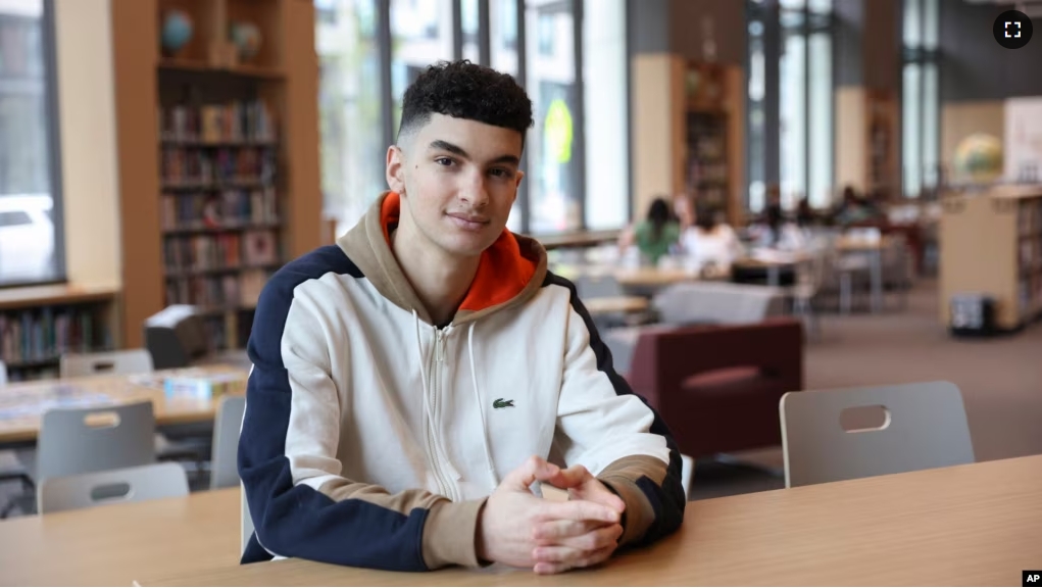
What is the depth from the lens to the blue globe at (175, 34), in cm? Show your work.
Edge pixels: (173, 9), (173, 54)
Real span across the line of sight: about 31.5 cm
Apparent span = 54 - 9 = 45 px
Focal length: about 1150 px
Depth = focal length * real span / apparent span = 1150 * 31.5 / 45 = 805.0 cm
